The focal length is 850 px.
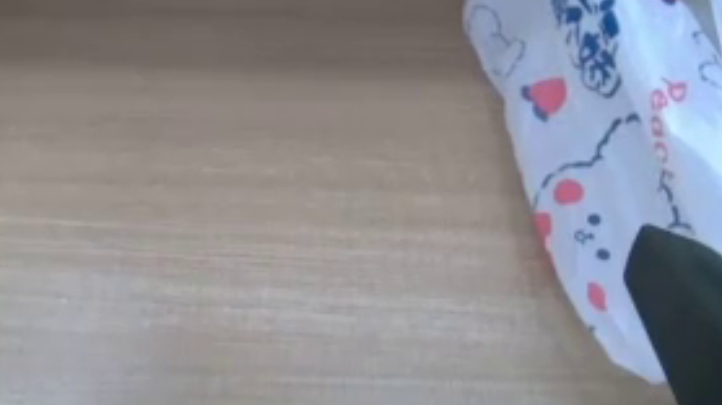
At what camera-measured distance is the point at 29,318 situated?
0.40 metres

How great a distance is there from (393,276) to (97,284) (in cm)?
15.1

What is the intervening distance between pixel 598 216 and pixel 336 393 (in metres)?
0.15

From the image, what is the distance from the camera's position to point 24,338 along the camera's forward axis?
15.25 inches

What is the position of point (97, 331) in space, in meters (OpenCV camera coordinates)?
(-0.128, 0.062, 0.397)

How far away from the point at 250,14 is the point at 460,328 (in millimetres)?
259

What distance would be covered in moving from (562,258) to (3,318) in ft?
0.91

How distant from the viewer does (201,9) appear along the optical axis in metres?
0.56

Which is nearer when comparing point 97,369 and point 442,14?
point 97,369

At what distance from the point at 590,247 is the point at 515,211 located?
0.216 feet

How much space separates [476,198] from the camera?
19.20 inches

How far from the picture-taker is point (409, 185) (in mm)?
487

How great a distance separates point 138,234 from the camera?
438mm

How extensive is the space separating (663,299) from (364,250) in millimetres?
327

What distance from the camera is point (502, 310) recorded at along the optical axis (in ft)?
1.45

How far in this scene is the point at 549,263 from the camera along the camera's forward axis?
46.4cm

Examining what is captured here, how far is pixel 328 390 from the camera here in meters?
0.40

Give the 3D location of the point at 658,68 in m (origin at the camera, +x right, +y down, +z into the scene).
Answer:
(0.129, -0.058, 0.414)

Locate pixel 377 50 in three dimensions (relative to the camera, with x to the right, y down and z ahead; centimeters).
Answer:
(0.8, -9.4, 55.7)
